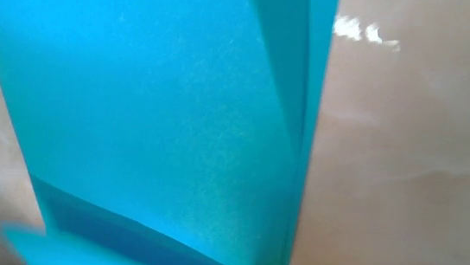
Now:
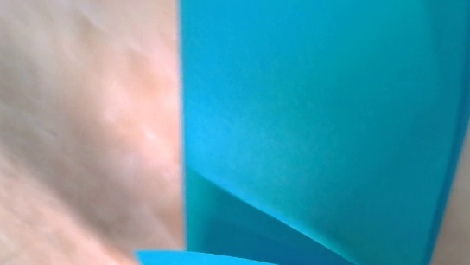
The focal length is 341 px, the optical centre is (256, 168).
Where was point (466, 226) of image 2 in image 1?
[336, 255]
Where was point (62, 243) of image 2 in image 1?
out of view
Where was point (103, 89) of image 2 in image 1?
out of view
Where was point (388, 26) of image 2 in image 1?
[228, 7]
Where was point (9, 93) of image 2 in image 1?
out of view
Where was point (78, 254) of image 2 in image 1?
out of view
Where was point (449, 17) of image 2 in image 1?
out of view
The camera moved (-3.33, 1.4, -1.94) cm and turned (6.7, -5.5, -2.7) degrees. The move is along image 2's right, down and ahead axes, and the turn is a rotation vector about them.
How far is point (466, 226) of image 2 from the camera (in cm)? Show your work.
Same point in image 1: (336, 255)
Lens distortion: small
Corrected for the turn = (336, 255) rotated by (-6.7, 5.5, 2.7) degrees = (370, 307)
Disparity in x = 370 - 466 = -96 px
Pixels from centre = 370 - 256 = 114 px
Depth = (focal length * move right - pixels from centre * move ahead) / disparity = (341 * (-3.33) - 114 * (-1.94)) / (-96) = (-1135.53 - (-221.16)) / (-96) = -914.37 / (-96) = 9.5 cm
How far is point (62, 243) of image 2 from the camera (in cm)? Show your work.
Same point in image 1: out of view, so can't triangulate
Depth by eye: about 22.6 cm
